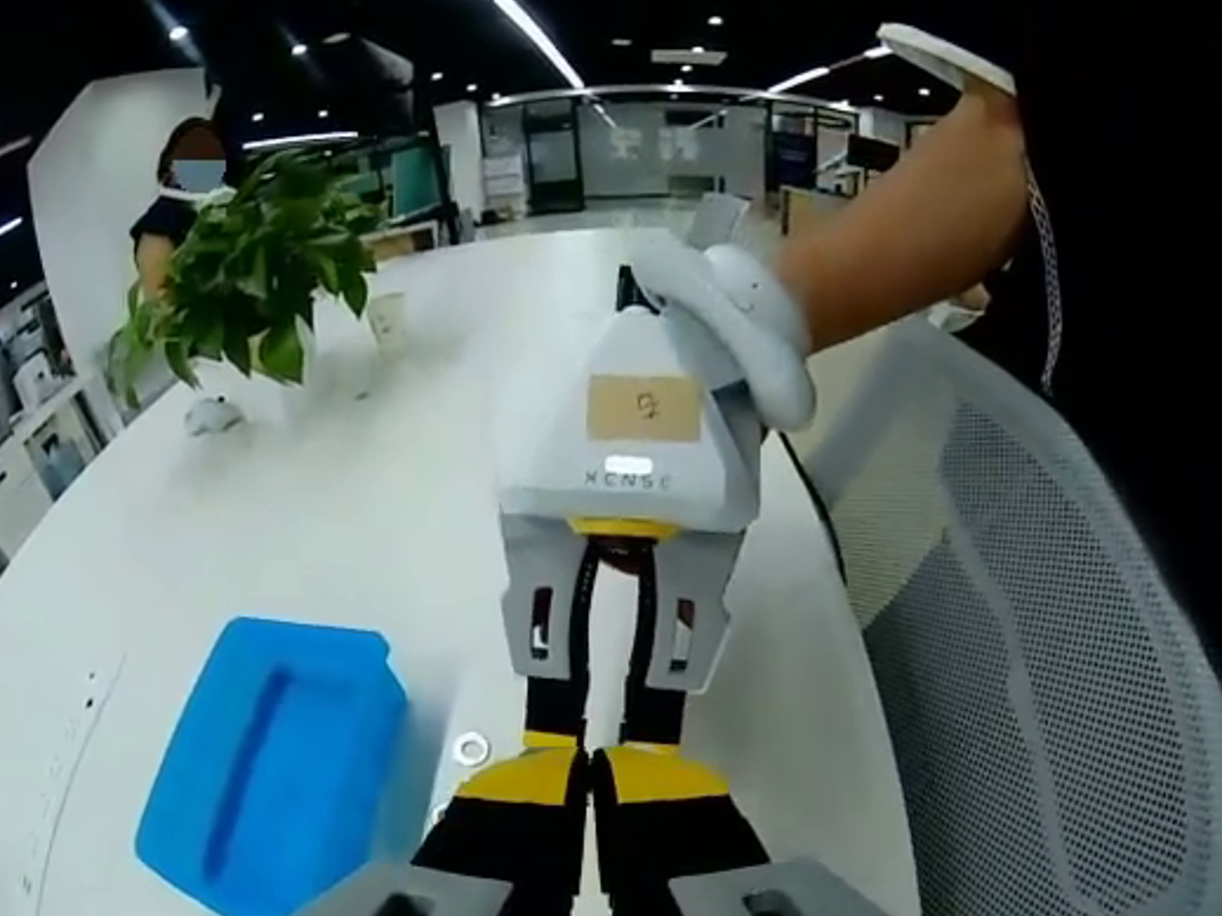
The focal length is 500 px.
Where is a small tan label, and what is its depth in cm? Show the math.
Position in the image: (632, 408)
Edge pixels: (589, 406), (700, 410)
Apparent size = sqrt((700 - 589)^2 + (410 - 406)^2) = 111 px
Actual size: about 2.4 cm
Depth = focal length * actual size / apparent size = 500 * 2.4 / 111 = 10.8 cm
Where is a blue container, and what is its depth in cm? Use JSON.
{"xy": [260, 815], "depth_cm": 19.8}
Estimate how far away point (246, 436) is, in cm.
54.8
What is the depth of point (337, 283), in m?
0.48
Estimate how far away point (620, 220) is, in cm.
504.9
